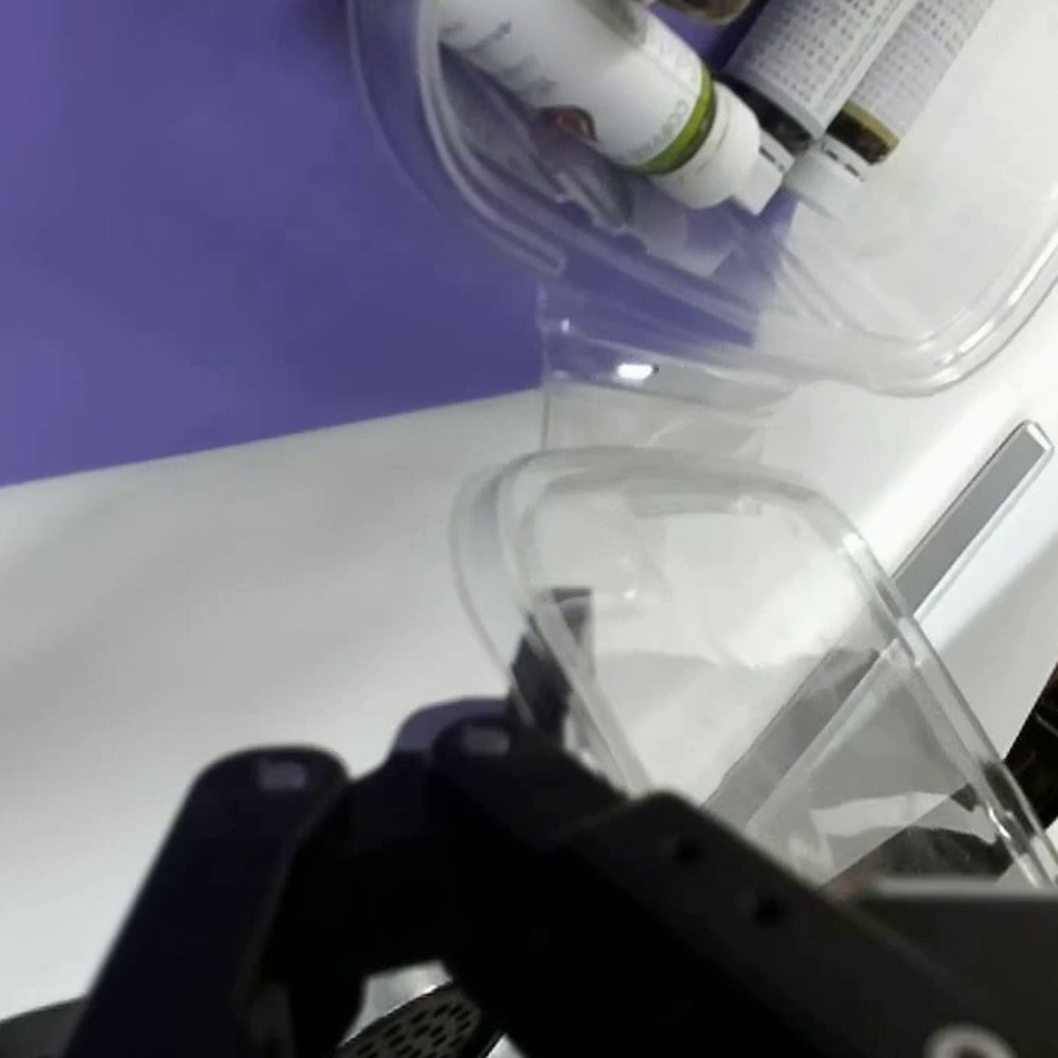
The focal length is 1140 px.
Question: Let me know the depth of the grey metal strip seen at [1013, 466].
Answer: About 46.2 centimetres.

